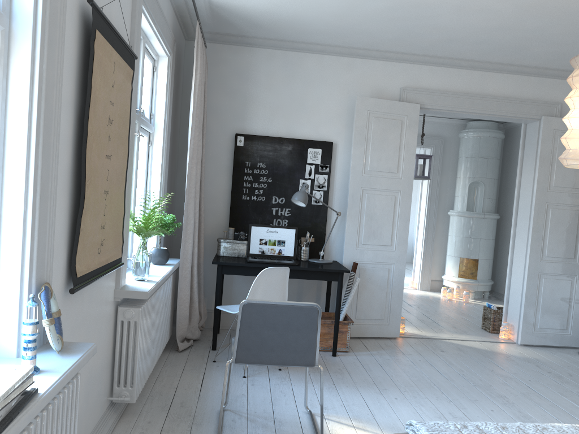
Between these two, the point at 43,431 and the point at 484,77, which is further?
the point at 484,77

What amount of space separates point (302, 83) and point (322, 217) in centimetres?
132

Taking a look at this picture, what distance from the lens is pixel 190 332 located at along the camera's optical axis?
4.30 metres

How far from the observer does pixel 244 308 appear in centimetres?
255

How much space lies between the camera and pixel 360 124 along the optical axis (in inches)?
188

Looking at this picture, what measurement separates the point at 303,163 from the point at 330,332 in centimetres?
163

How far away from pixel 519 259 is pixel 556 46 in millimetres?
2126

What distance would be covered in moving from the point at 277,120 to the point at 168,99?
4.08 feet

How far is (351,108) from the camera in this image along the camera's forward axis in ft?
16.2

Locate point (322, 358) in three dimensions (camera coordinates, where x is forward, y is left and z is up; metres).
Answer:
(4.24, -0.28, -1.12)

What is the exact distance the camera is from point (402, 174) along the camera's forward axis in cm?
493

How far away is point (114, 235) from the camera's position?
99.5 inches

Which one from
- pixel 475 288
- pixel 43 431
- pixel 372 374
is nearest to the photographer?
pixel 43 431

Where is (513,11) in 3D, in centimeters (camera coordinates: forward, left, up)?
(367, -164, 158)

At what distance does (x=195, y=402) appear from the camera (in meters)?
3.16

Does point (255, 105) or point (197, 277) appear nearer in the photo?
point (197, 277)

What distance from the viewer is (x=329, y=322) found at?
4409 millimetres

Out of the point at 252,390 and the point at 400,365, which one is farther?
the point at 400,365

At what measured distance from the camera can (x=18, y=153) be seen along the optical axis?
1546 millimetres

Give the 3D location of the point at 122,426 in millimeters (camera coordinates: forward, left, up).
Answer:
(2766, 919, -1105)

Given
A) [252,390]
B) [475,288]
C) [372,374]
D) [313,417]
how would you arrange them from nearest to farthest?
[313,417]
[252,390]
[372,374]
[475,288]

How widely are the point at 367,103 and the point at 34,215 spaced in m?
3.73

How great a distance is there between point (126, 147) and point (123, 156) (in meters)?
0.08
